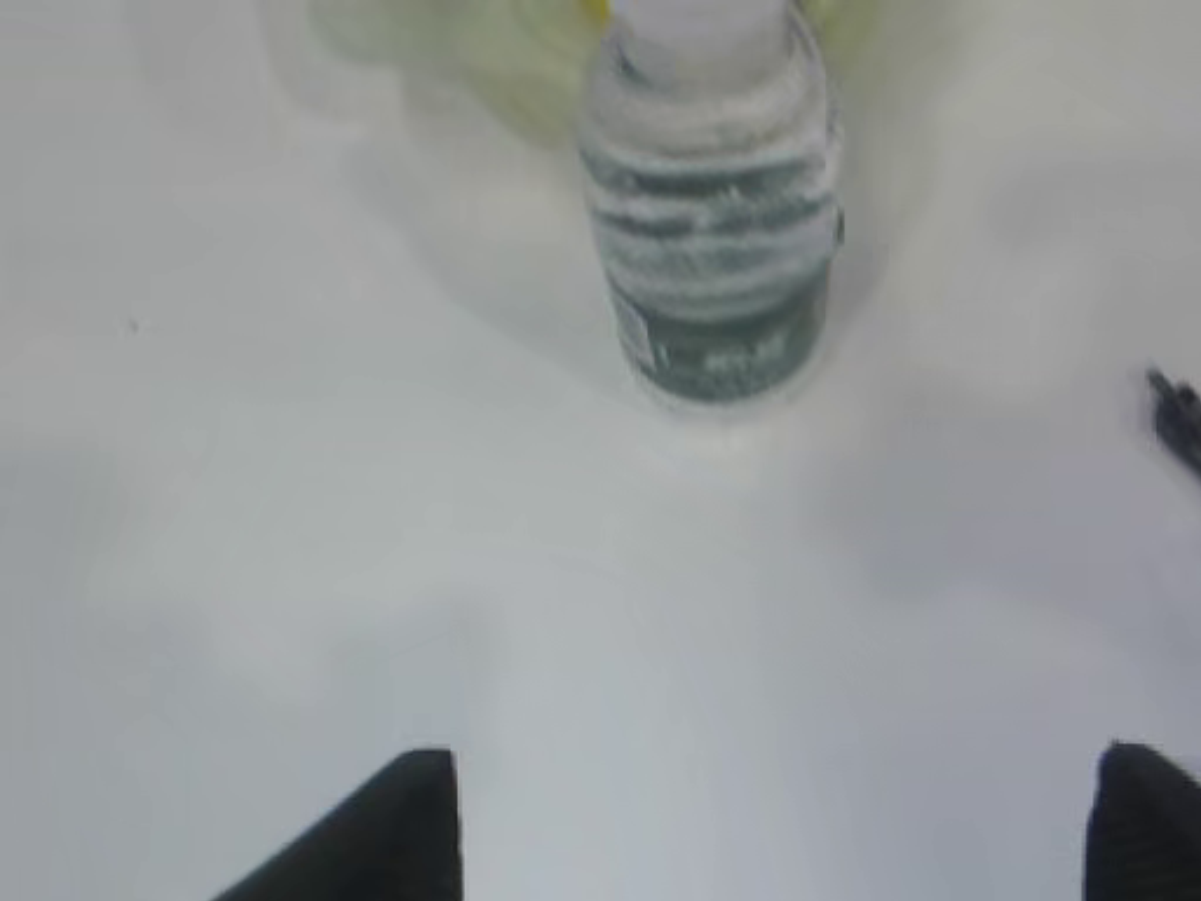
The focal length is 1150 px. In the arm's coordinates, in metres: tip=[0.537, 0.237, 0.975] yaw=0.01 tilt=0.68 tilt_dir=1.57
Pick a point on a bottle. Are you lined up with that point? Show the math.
Bottle: at (711, 127)
Spot straight below the gripper: (752, 874)
Error right in the picture ≈ -0.010 m
Error up in the picture ≈ 0.131 m
Picture right, in the arm's axes = (cos(yaw), sin(yaw)) = (cos(0.01), sin(0.01)) = (1.000, 0.010)
Picture up, in the arm's axes = (-sin(yaw), cos(yaw)) = (-0.010, 1.000)
Move = error right × picture right + error up × picture up = -0.010 × (1.000, 0.010) + 0.131 × (-0.010, 1.000) = (-0.011, 0.131) m
Goal = tip + move = (0.537, 0.237) + (-0.011, 0.131) = (0.526, 0.368) m
Length of the move = √((-0.011)² + 0.131²) = 0.131 m
Lined up (within 0.02 m)? 0.131 ≥ 0.02, so no
